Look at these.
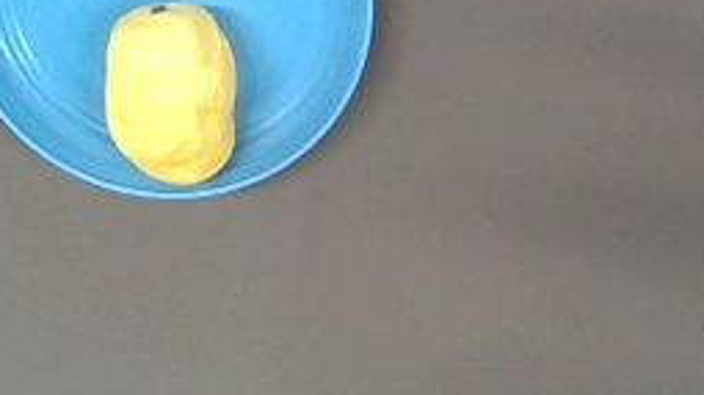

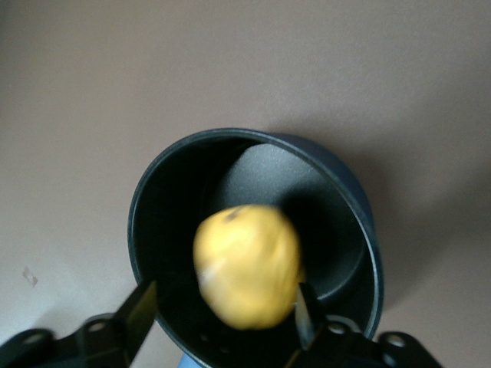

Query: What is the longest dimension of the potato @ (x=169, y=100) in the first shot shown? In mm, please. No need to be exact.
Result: 85mm.
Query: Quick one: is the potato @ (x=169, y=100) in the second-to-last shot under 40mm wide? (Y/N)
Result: N.
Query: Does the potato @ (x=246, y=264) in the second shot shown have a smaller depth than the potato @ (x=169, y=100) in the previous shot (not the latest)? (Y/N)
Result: Y.
